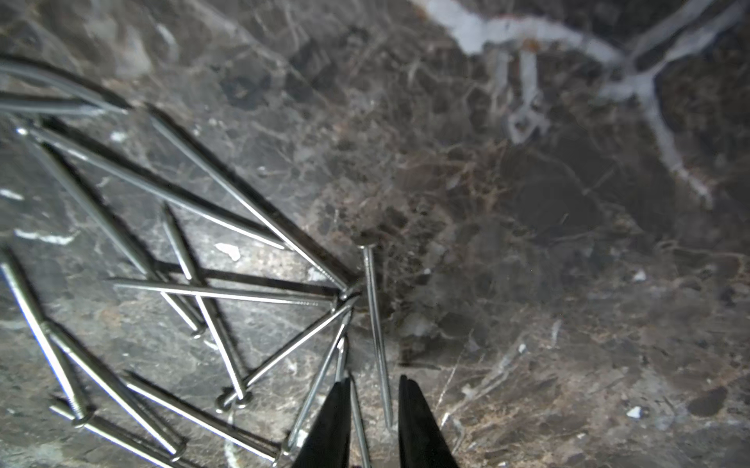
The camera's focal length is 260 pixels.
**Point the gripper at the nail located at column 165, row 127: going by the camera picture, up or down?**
up

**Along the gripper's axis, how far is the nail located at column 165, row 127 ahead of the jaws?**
1.2 cm

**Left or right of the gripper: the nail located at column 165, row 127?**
left

